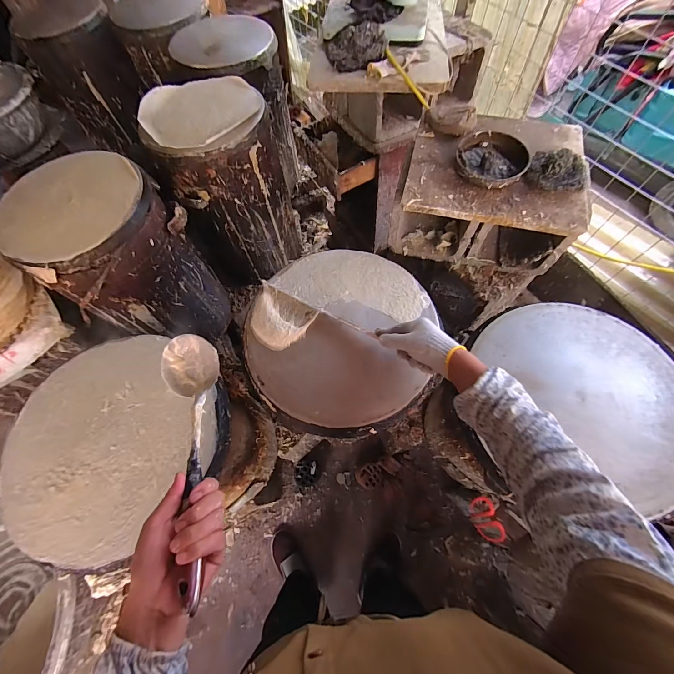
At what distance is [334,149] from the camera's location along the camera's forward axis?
3.459 ft

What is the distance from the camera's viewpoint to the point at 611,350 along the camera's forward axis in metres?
0.552

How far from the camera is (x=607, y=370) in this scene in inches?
21.31

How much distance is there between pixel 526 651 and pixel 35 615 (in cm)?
106.6

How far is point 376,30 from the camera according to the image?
2.414 ft

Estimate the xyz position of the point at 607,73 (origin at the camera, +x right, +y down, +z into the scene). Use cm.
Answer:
(127.1, -123.7, 144.5)

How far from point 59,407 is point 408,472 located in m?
1.138

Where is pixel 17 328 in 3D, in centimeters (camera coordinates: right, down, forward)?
(-91.9, -2.6, 88.5)

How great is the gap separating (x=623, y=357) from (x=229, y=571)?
138.0 centimetres

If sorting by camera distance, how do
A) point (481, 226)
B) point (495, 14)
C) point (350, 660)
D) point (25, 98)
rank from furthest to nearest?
1. point (25, 98)
2. point (495, 14)
3. point (481, 226)
4. point (350, 660)

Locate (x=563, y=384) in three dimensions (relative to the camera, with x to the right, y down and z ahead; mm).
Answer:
(396, 82, 538)

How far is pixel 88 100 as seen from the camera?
1.426 m

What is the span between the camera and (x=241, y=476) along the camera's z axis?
70.4 cm

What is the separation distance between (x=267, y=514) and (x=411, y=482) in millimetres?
595

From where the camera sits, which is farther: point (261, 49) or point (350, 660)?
point (261, 49)

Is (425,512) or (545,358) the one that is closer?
(545,358)

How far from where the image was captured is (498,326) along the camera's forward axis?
0.589 meters

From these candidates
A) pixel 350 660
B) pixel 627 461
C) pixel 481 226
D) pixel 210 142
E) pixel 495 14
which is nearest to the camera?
pixel 350 660

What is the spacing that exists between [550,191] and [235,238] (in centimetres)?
94.8

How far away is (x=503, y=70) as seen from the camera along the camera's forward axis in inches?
44.42

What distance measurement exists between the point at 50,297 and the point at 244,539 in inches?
42.42

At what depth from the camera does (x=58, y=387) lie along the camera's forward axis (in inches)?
22.56

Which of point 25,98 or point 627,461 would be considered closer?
point 627,461
